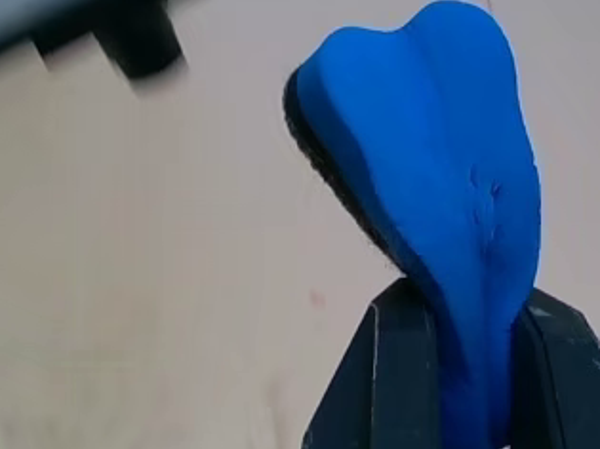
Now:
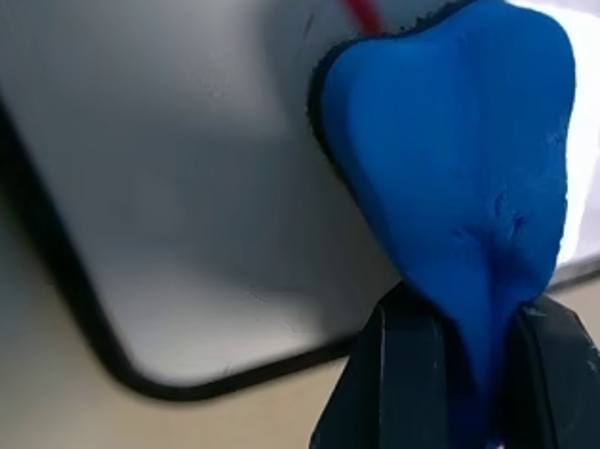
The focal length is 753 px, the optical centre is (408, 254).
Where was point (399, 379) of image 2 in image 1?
on the gripper
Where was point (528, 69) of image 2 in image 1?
moved
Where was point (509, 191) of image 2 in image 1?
moved
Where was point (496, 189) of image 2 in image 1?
moved
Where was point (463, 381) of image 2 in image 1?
moved
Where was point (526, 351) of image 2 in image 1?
on the gripper
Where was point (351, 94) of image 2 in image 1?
moved
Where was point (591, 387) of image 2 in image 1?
on the gripper
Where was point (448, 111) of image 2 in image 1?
moved
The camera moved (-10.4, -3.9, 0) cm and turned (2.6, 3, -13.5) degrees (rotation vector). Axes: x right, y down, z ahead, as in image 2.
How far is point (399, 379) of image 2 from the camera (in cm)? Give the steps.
In image 1: it moves with the camera, so can't triangulate
Estimated depth ≈ 9.2 cm
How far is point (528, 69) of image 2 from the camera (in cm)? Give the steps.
In image 1: it moved, so can't triangulate
Estimated depth ≈ 10.0 cm
